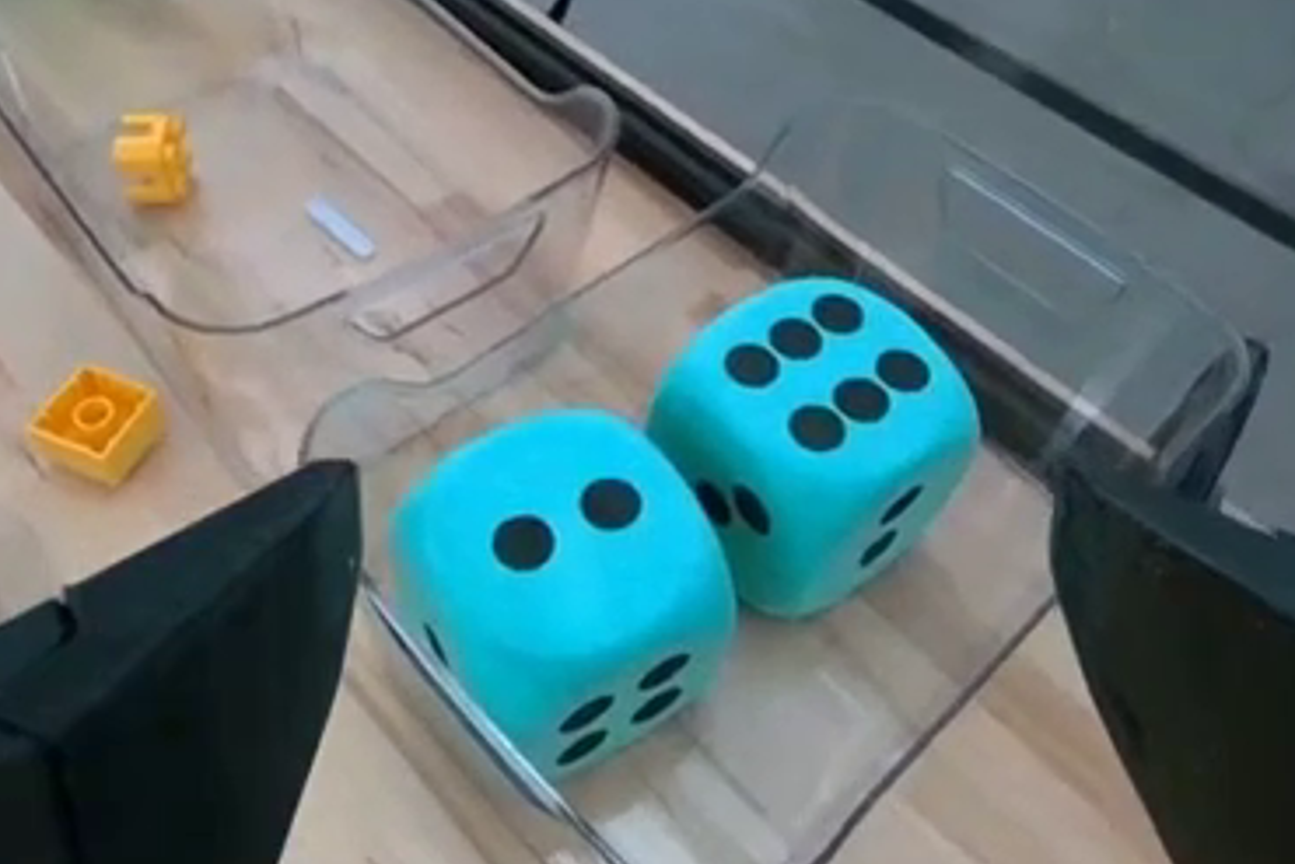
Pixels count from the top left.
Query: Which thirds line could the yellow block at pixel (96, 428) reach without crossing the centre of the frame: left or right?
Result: Left
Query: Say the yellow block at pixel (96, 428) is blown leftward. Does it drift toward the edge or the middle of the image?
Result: The edge
